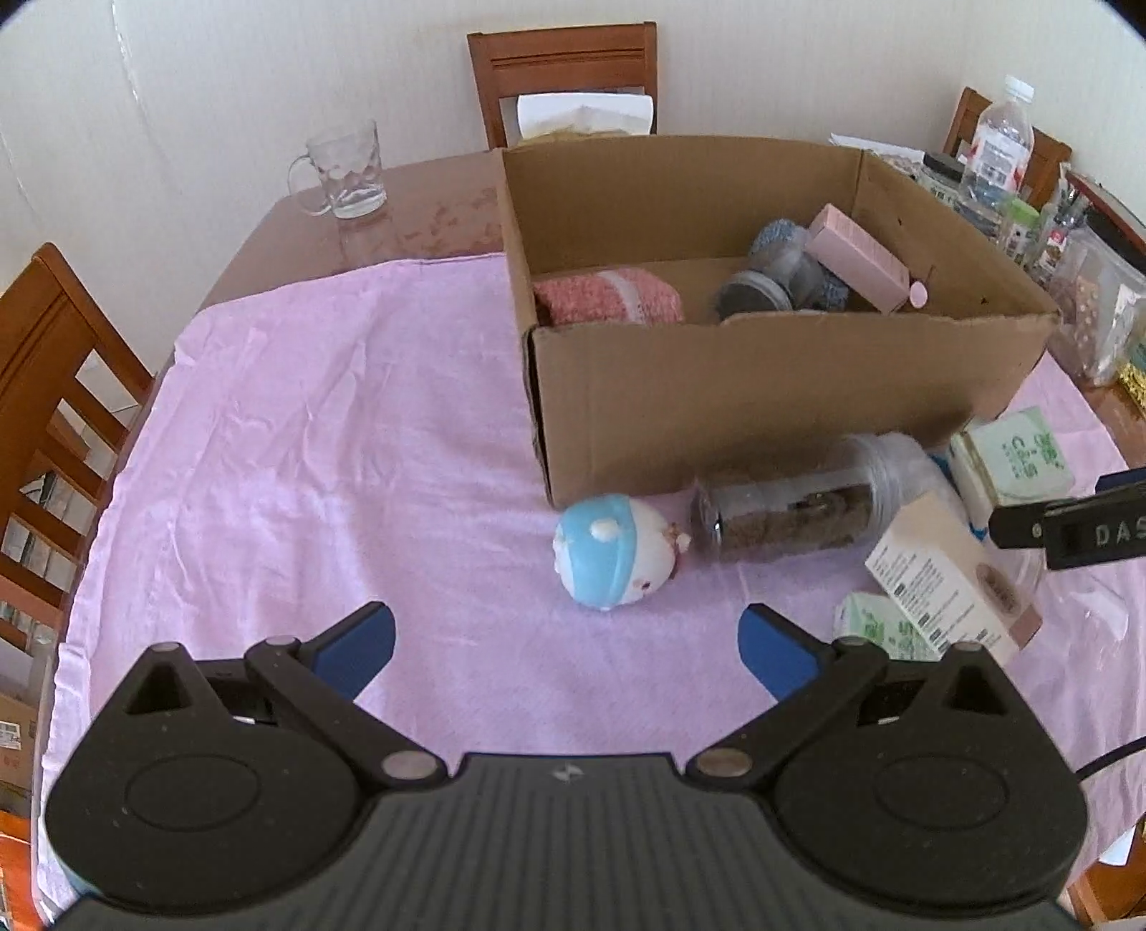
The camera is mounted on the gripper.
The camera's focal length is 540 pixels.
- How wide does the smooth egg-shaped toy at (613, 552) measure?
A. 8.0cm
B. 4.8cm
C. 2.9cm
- B.
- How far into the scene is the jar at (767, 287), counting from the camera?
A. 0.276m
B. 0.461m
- A.
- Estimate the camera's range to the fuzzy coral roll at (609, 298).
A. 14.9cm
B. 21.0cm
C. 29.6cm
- C.
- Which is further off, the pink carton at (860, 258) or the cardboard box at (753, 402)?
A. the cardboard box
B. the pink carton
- B.
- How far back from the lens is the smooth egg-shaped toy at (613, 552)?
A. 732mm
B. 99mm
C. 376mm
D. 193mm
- D.
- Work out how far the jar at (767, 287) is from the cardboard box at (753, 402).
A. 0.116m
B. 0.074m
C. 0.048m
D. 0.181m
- A.
